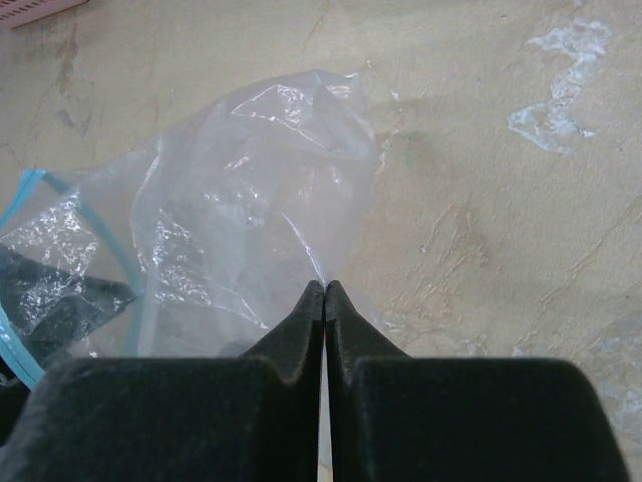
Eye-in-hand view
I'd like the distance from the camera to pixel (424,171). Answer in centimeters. The range from the camera to pixel (424,171) is 22 cm.
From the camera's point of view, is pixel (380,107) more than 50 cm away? no
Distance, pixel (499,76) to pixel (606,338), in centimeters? Straight-line distance, pixel (499,76) to pixel (606,338): 14 cm.
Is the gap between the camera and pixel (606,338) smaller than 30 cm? yes
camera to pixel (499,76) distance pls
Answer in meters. Pixel (499,76) lies at roughly 0.20 m from the camera.
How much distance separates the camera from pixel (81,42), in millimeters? From the viewpoint of this photo, pixel (81,42) is 398 mm away.
